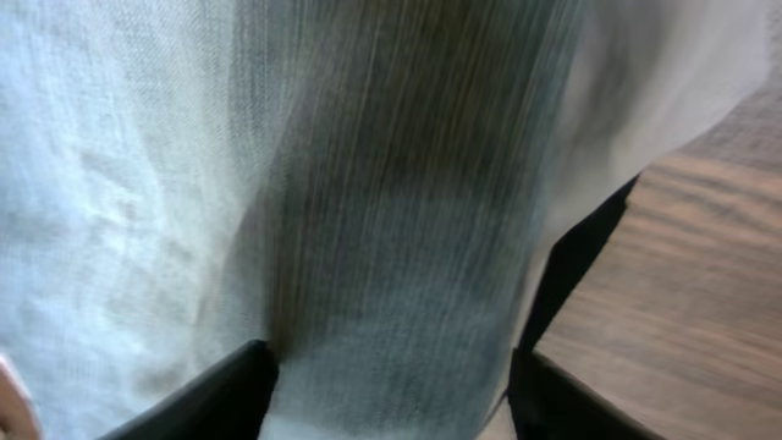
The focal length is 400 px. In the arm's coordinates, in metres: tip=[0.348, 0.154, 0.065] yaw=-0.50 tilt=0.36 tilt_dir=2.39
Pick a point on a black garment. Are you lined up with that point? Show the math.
Black garment: pixel (587, 257)
Where the gripper would land: (392, 354)
Offset right in the image ≈ 0.049 m
Offset up in the image ≈ 0.004 m
Image right, in the arm's axes = (cos(yaw), sin(yaw)) = (cos(-0.50), sin(-0.50)) = (0.878, -0.479)
Image up, in the arm's axes = (-sin(yaw), cos(yaw)) = (0.479, 0.878)
Move = offset right × image right + offset up × image up = 0.049 × (0.878, -0.479) + 0.004 × (0.479, 0.878) = (0.045, -0.020) m
Target = tip + move = (0.348, 0.154) + (0.045, -0.020) = (0.393, 0.134) m
Distance to move = √(0.045² + (-0.020)²) = 0.049 m
Lined up (within 0.02 m)? 0.049 ≥ 0.02, so no
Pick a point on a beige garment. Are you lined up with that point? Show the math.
Beige garment: pixel (666, 98)
Where the gripper would land: (392, 354)
Offset right in the image ≈ 0.052 m
Offset up in the image ≈ 0.061 m
Image right, in the arm's axes = (cos(yaw), sin(yaw)) = (cos(-0.50), sin(-0.50)) = (0.878, -0.479)
Image up, in the arm's axes = (-sin(yaw), cos(yaw)) = (0.479, 0.878)
Move = offset right × image right + offset up × image up = 0.052 × (0.878, -0.479) + 0.061 × (0.479, 0.878) = (0.075, 0.029) m
Target = tip + move = (0.348, 0.154) + (0.075, 0.029) = (0.423, 0.183) m
Distance to move = √(0.075² + 0.029²) = 0.080 m
Lined up (within 0.02 m)? 0.080 ≥ 0.02, so no
